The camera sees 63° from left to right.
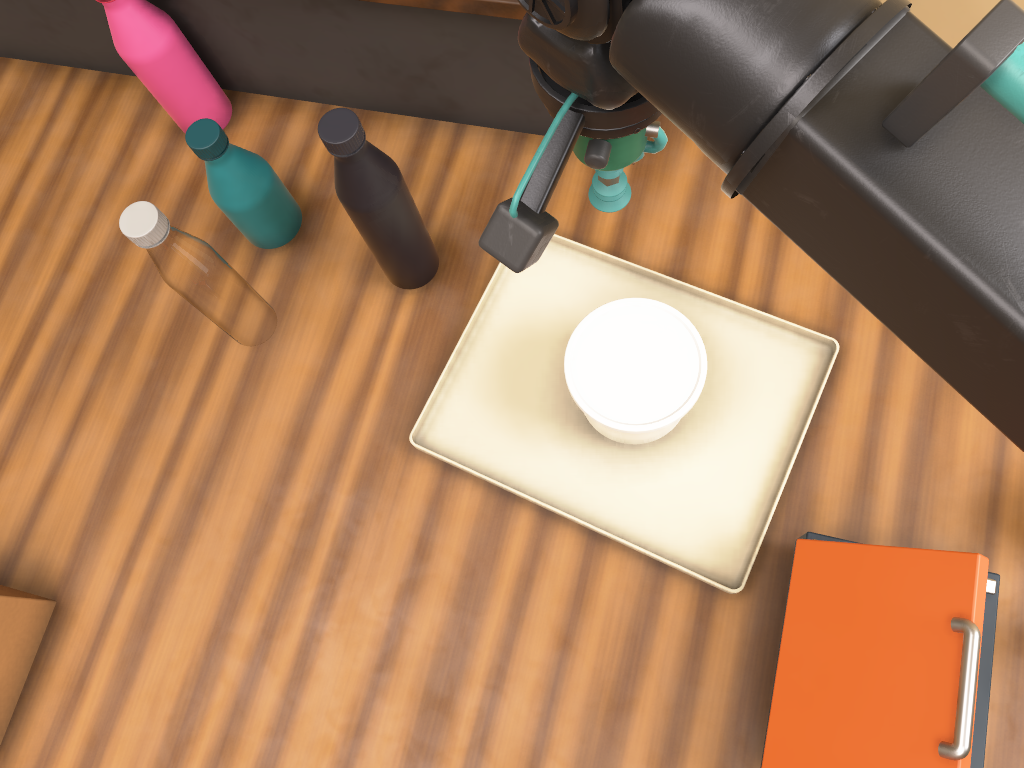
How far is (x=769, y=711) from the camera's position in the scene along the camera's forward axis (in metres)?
0.70

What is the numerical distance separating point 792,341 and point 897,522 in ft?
0.63

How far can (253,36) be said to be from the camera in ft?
2.90

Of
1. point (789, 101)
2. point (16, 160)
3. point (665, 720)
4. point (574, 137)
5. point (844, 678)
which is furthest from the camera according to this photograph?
point (16, 160)

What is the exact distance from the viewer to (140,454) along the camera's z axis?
0.86 metres

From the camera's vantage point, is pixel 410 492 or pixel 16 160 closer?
pixel 410 492

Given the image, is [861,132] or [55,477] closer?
[861,132]

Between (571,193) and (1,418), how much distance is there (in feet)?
2.16

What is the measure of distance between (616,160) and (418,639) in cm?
51.5

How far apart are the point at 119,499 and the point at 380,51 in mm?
529

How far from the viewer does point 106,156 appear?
0.99 m

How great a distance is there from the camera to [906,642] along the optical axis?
58.3cm

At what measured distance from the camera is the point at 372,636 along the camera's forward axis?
0.78 m

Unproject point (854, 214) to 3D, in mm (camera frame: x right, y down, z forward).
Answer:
(112, -55, 273)

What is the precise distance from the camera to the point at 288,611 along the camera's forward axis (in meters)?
0.80

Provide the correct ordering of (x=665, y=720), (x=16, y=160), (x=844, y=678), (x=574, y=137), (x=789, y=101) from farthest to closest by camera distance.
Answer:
(x=16, y=160)
(x=665, y=720)
(x=844, y=678)
(x=574, y=137)
(x=789, y=101)

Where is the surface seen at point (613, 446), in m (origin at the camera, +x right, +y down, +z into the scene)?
(0.098, 0.060, 0.804)

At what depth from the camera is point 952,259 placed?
25.7cm

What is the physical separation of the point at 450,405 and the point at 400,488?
0.10m

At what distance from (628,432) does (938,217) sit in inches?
18.53

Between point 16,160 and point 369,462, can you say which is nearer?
point 369,462

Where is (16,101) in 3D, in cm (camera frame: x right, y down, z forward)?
(-61.2, -34.9, 103.3)

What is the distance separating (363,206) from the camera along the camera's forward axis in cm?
72.2
